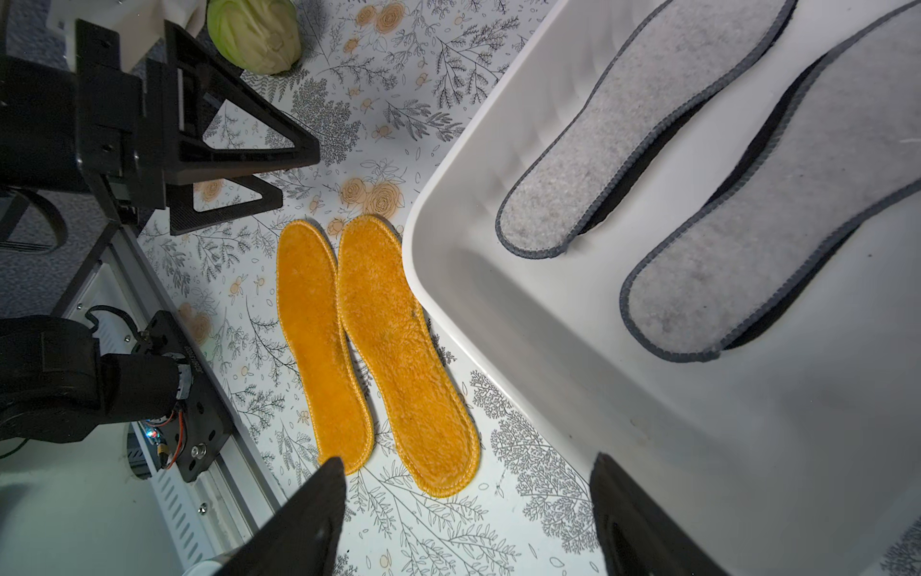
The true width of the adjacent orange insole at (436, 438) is 58 millimeters.
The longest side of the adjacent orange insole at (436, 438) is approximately 236 millimeters.
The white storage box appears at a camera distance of 177 millimeters.
